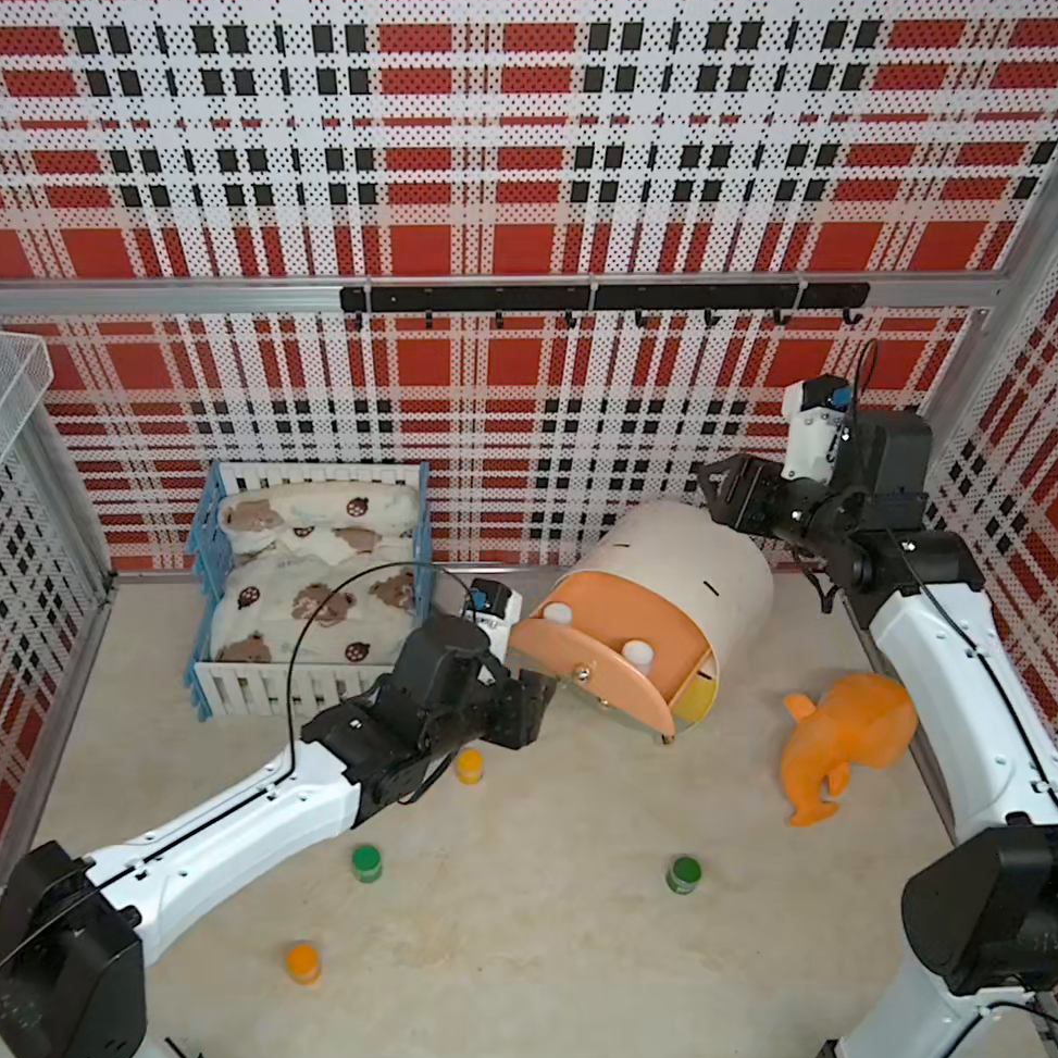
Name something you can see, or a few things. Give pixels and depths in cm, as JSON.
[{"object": "black hook rail", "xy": [357, 302], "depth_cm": 89.8}, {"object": "green paint can", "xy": [685, 876], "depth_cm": 89.7}]
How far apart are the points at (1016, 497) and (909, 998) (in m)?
0.647
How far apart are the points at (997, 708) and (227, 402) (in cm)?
93.0
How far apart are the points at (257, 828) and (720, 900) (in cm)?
60.9
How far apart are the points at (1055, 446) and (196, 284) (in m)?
0.978
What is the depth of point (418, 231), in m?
0.874
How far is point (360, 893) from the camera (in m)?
0.917
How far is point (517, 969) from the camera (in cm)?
86.0
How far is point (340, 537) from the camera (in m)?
1.128
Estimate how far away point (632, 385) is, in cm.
104.5
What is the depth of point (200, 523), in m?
1.033
